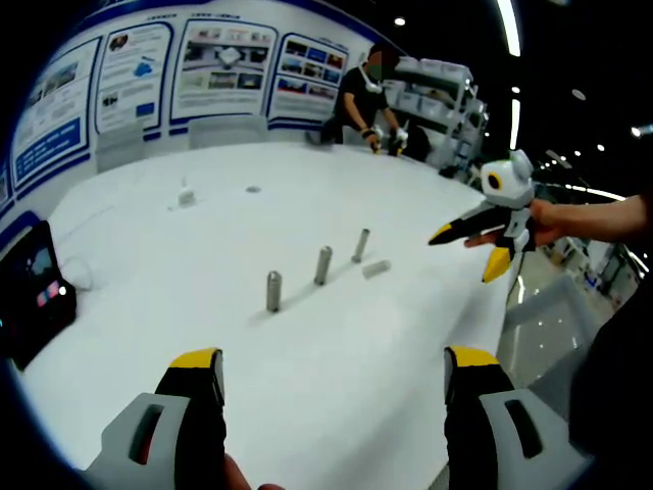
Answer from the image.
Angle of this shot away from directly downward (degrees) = 56
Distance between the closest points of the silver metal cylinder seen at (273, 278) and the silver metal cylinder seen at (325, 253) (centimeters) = 7
